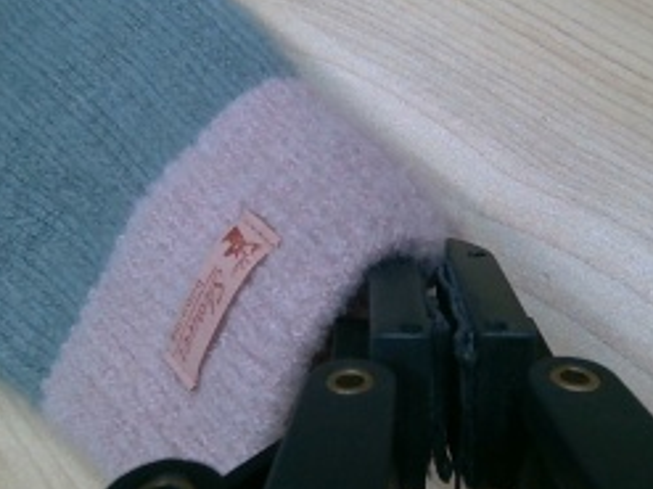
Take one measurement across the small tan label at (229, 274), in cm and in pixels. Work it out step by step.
Actual span: about 3.1 cm
Edges: (174, 369), (261, 221)
Apparent span = sqrt((261 - 174)^2 + (369 - 221)^2) = 172 px
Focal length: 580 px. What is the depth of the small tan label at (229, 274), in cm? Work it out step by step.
Depth = focal length * actual span / apparent span = 580 * 3.1 / 172 = 10.5 cm
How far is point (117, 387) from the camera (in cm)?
10.5
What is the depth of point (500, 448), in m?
0.077
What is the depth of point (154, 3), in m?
0.157
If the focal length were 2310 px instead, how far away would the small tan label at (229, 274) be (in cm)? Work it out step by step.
Depth = focal length * actual span / apparent span = 2310 * 3.1 / 172 = 41.6 cm
